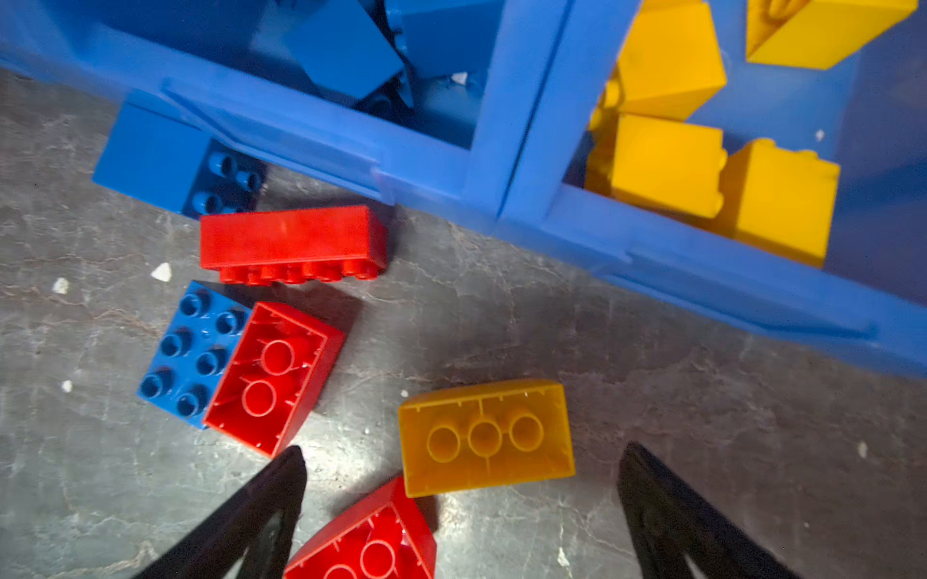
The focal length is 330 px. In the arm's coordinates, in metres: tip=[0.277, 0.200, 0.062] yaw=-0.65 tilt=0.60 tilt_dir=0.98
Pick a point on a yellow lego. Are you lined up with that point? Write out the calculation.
Yellow lego: at (487, 435)
Spot straight below the gripper: (462, 435)
Gap right in the image ≈ 0.009 m
Gap up in the image ≈ 0.001 m
Image right, in the arm's axes = (cos(yaw), sin(yaw)) = (cos(-0.65), sin(-0.65)) = (0.796, -0.605)
Image up, in the arm's axes = (-sin(yaw), cos(yaw)) = (0.605, 0.796)
Move = gap right × image right + gap up × image up = 0.009 × (0.796, -0.605) + 0.001 × (0.605, 0.796) = (0.008, -0.005) m
New position = tip + move = (0.277, 0.200) + (0.008, -0.005) = (0.285, 0.195) m
Distance to move = √(0.008² + (-0.005)²) = 0.009 m
Lined up (within 0.02 m)? 0.009 < 0.02, so yes
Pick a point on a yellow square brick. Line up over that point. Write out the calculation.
Yellow square brick: at (661, 170)
Spot straight below the gripper: (462, 435)
Gap right in the image ≈ 0.072 m
Gap up in the image ≈ 0.092 m
Image right, in the arm's axes = (cos(yaw), sin(yaw)) = (cos(-0.65), sin(-0.65)) = (0.796, -0.605)
Image up, in the arm's axes = (-sin(yaw), cos(yaw)) = (0.605, 0.796)
Move = gap right × image right + gap up × image up = 0.072 × (0.796, -0.605) + 0.092 × (0.605, 0.796) = (0.113, 0.030) m
New position = tip + move = (0.277, 0.200) + (0.113, 0.030) = (0.390, 0.230) m
Distance to move = √(0.113² + 0.030²) = 0.117 m
Lined up before moving (within 0.02 m)? 0.117 ≥ 0.02, so no
